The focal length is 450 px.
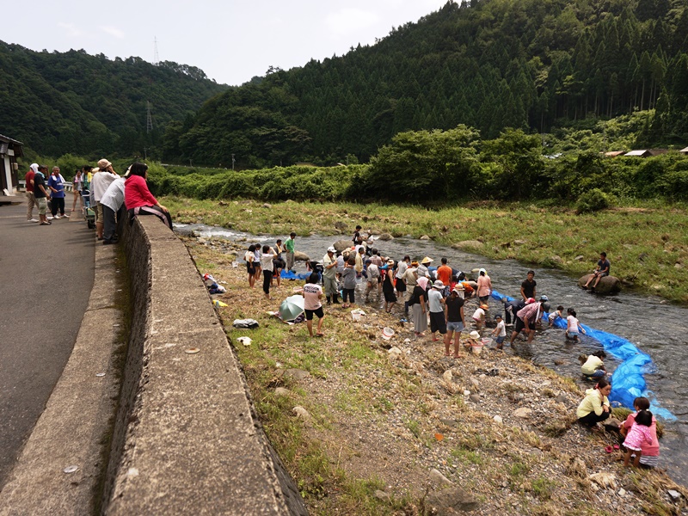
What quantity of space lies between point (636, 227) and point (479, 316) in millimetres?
14223

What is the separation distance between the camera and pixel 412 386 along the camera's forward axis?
7734 millimetres

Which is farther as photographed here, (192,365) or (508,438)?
(508,438)

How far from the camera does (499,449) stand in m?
6.19

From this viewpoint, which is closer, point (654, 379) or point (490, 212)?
point (654, 379)

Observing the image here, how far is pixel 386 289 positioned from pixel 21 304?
356 inches

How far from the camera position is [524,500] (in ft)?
17.2

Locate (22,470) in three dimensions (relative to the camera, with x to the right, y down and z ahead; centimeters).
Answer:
(-199, 132, 277)

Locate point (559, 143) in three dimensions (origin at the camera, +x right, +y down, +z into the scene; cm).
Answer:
(3372, -1797, 7012)

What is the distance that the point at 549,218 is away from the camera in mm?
25781

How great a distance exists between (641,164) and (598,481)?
28431mm

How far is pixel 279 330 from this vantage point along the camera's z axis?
9.64 meters

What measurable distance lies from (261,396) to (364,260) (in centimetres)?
1013

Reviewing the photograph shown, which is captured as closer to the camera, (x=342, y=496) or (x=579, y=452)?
(x=342, y=496)

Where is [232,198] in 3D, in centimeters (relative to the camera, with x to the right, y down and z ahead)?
(-1203, -645, 4838)

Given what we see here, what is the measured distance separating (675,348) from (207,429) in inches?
449

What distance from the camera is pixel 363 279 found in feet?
52.6

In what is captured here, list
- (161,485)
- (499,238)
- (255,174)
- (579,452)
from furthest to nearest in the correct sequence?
(255,174) > (499,238) > (579,452) > (161,485)

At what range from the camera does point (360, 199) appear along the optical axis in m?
40.2

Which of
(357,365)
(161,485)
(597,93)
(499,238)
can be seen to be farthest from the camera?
(597,93)

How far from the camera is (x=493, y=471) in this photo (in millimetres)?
5727

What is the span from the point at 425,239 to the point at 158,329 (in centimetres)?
2203

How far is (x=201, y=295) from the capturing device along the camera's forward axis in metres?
4.12
